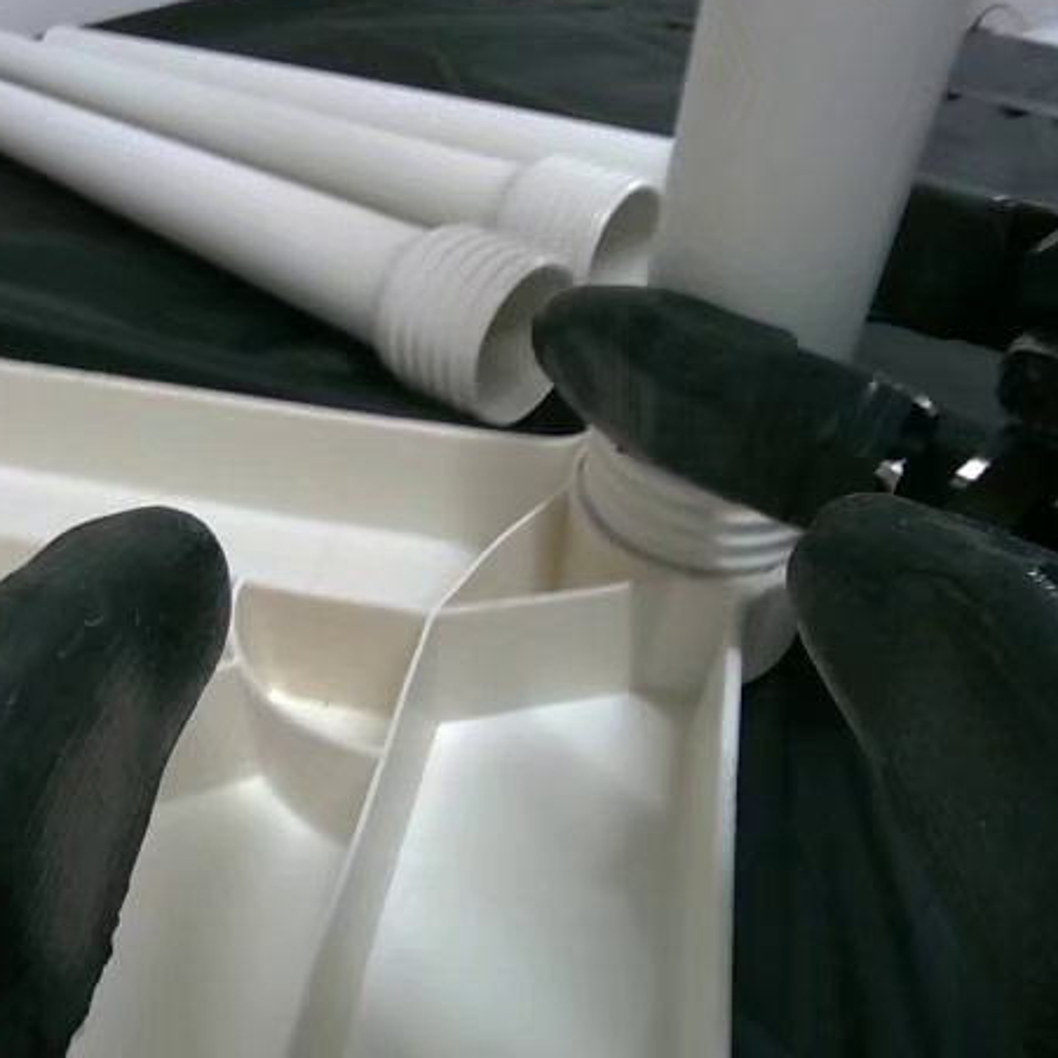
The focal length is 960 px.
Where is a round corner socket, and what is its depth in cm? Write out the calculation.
Pixel: (465, 294)
Edge pixels: (440, 398), (510, 239)
Size in the image = √((510 − 440)² + (398 − 239)²) = 174 px
True size ≈ 4.5 cm
Depth = focal length × true size / size in the image = 960 × 4.5 / 174 = 24.8 cm
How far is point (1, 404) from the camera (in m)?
0.236
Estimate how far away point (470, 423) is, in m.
0.254
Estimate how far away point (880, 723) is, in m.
0.084
